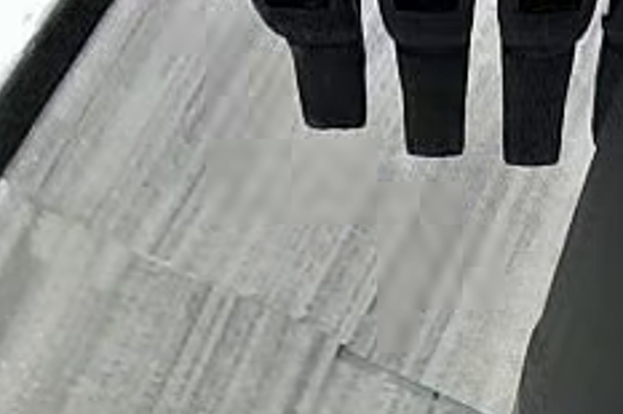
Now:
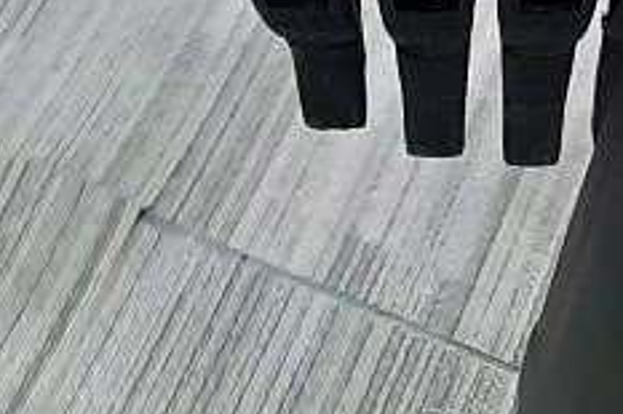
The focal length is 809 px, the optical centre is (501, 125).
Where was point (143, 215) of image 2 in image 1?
[341, 351]
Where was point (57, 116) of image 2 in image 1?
[262, 253]
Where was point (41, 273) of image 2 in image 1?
[250, 410]
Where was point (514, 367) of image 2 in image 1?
out of view
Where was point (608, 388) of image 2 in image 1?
on the gripper
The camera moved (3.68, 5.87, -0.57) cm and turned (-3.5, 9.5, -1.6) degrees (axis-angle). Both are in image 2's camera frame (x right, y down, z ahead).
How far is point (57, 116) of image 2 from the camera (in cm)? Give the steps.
In image 1: (262, 253)
Lens distortion: small
Without the rotation = (262, 253) rotated by (3.5, -9.5, 1.6) degrees = (107, 200)
Parallax in y = 200 - 116 = 84 px
Pixels from centre = 200 - 125 = 75 px
Depth = (focal length * move down - pixels from centre * move ahead) / parallax = (809 * 5.87 - 75 * (-0.57)) / 84 = (4748.83 - (-42.75)) / 84 = 4791.58 / 84 = 57.0 cm
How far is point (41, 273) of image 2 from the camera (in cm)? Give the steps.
In image 1: (250, 410)
Lens distortion: small
Without the rotation = (250, 410) rotated by (3.5, -9.5, 1.6) degrees = (92, 364)
Parallax in y = 364 - 273 = 91 px
Pixels from centre = 364 - 125 = 239 px
Depth = (focal length * move down - pixels from centre * move ahead) / parallax = (809 * 5.87 - 239 * (-0.57)) / 91 = (4748.83 - (-136.23)) / 91 = 4885.06 / 91 = 53.7 cm
